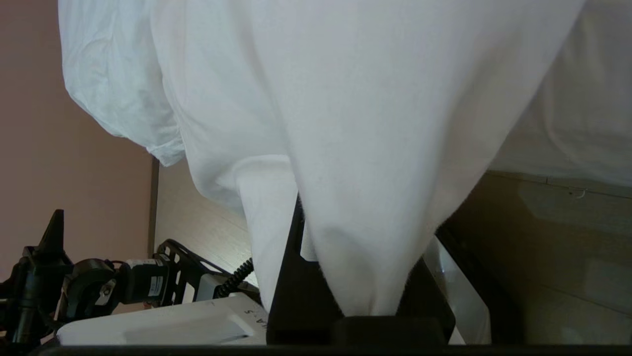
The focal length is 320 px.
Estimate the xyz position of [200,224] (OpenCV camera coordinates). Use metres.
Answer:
(-0.574, 0.214, 1.569)

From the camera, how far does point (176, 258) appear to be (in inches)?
24.50

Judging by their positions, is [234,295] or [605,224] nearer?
[234,295]

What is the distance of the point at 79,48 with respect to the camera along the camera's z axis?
78.1cm

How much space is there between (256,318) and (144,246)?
165.3cm

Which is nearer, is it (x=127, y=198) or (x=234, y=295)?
(x=234, y=295)

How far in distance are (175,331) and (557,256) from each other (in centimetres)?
75.8

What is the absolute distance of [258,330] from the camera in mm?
410

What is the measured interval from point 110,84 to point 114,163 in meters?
1.169

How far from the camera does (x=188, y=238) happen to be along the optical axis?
1647 mm

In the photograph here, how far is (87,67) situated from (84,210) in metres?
1.109

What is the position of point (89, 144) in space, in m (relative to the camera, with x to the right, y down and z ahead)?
(-1.108, -0.175, 1.537)

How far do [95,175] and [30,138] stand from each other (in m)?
0.289

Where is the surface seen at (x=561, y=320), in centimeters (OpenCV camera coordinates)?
(52.7, 30.1, 68.5)

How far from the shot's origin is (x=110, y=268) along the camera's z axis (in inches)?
21.01

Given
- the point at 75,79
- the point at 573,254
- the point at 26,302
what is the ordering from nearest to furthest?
the point at 26,302 < the point at 573,254 < the point at 75,79

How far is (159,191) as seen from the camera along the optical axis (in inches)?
73.12

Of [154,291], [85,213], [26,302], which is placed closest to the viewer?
[26,302]

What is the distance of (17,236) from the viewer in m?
1.382

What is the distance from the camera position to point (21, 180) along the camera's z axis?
4.532ft

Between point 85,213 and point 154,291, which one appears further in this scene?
point 85,213

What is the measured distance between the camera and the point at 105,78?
66.1cm

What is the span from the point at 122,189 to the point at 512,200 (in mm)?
1742
